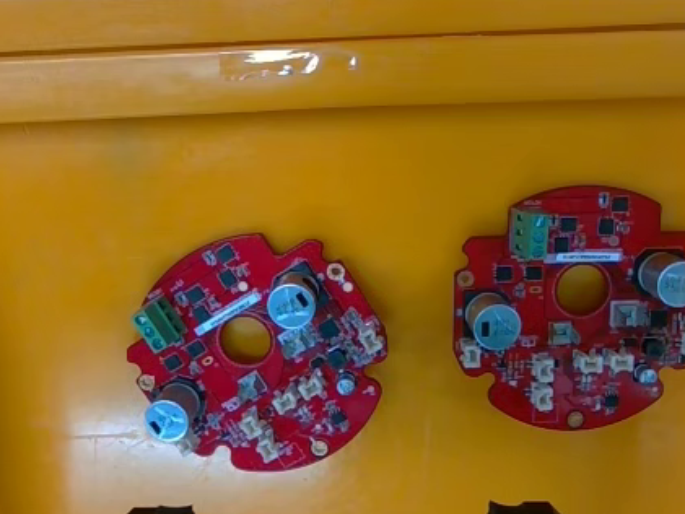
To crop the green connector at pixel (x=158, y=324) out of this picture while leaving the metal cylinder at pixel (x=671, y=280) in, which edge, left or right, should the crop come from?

left

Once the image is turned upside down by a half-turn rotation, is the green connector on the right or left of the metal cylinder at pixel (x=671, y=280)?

right

